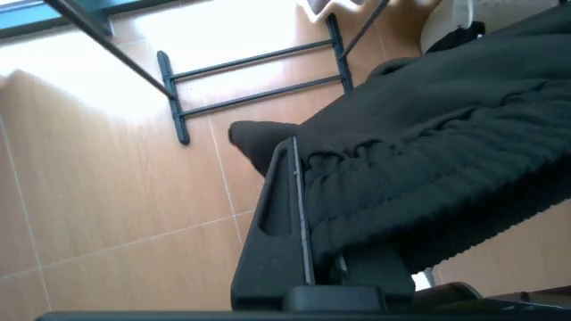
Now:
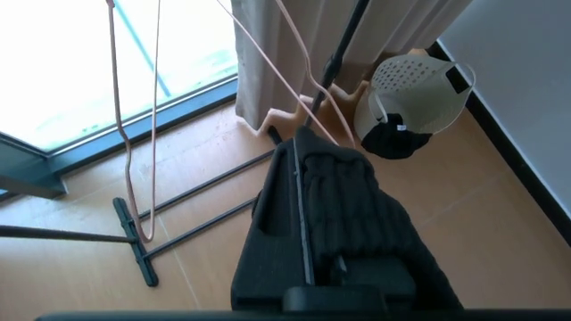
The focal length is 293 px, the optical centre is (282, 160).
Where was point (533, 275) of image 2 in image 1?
[547, 231]
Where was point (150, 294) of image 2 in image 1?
[180, 151]
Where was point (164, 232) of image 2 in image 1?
[202, 96]
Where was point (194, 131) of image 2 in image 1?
[249, 0]
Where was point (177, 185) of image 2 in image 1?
[223, 54]
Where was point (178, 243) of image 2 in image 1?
[214, 111]
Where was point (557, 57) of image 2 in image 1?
out of view
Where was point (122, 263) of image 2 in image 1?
[159, 115]
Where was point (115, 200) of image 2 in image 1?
[159, 53]
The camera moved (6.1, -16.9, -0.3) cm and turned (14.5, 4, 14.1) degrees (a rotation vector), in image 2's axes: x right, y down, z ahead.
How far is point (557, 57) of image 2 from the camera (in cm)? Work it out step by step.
Same point in image 1: out of view, so can't triangulate
Depth ≈ 113.5 cm
